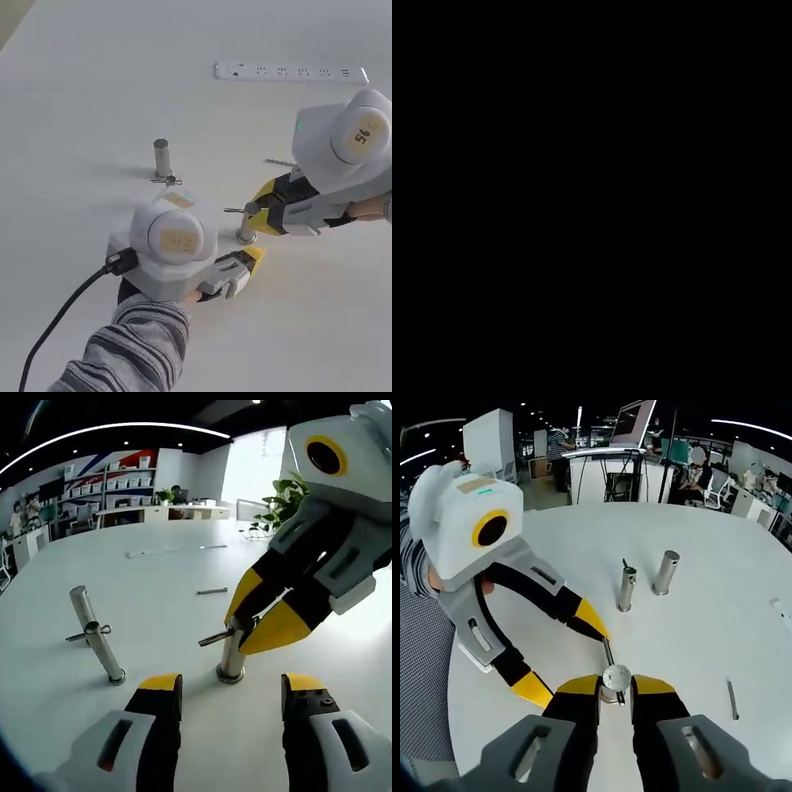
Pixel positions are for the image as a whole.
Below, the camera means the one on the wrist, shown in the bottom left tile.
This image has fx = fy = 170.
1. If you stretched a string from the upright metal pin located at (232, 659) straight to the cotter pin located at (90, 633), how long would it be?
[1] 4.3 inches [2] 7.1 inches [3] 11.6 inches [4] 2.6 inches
1
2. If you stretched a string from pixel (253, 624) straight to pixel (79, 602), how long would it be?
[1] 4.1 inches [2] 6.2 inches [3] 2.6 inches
2
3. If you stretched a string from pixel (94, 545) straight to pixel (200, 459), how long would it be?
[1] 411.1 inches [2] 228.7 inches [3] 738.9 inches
2
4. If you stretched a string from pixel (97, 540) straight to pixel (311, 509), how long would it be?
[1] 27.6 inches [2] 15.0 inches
1
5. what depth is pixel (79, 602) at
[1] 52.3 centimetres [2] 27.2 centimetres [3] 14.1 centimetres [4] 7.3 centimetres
3
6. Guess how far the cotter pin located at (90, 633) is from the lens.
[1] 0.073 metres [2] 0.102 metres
2
